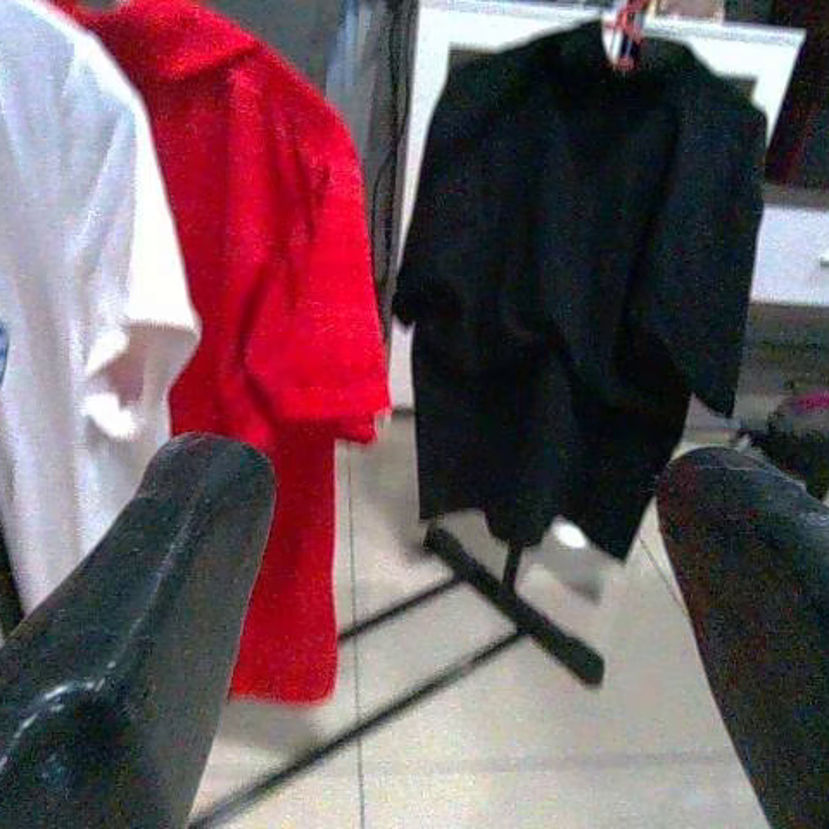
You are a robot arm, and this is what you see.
The longest visible dimension of the black garment at [575, 275] is 588 millimeters.
The true width of the black garment at [575, 275] is 378 millimeters.
